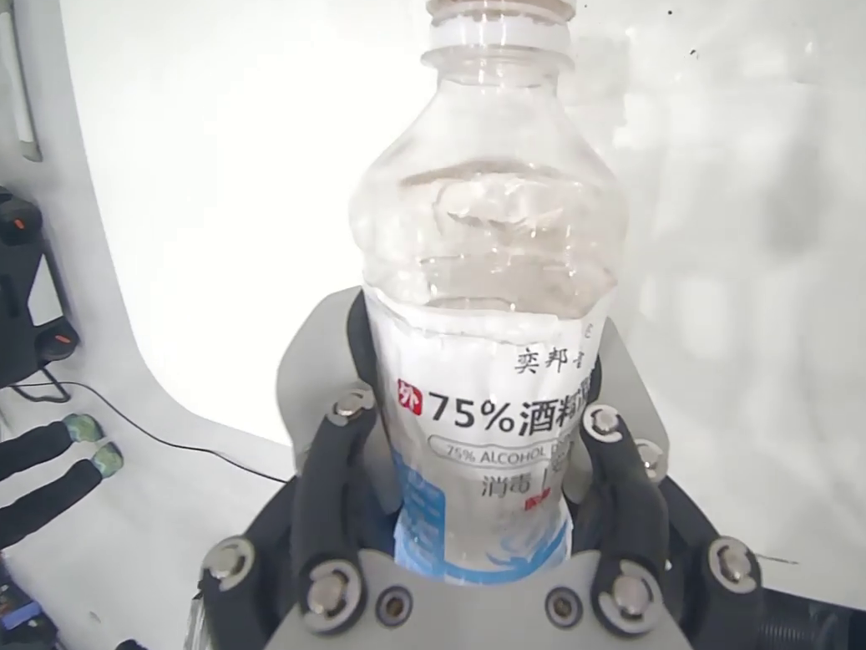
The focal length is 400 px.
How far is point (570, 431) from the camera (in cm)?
10.0
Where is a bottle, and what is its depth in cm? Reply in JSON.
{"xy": [488, 225], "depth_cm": 7.8}
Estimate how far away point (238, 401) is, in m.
0.24
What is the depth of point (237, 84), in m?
0.16
